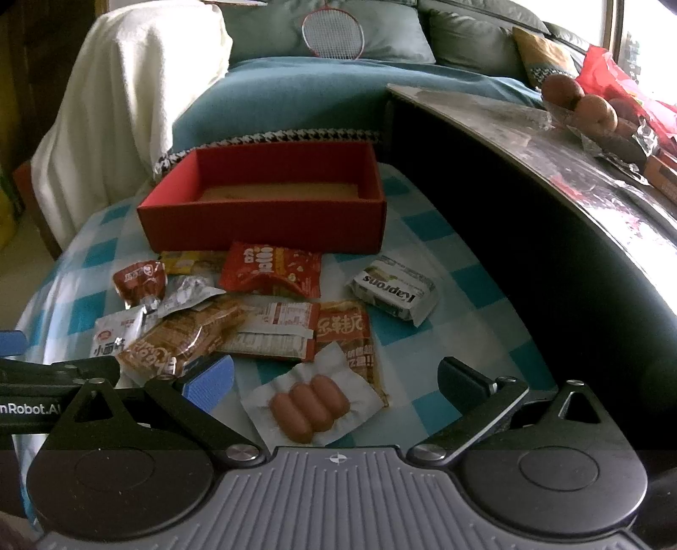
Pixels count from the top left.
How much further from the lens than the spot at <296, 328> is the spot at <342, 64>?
0.426 meters
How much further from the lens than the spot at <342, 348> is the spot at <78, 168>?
0.142 meters
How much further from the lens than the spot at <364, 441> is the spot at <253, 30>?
0.494 meters
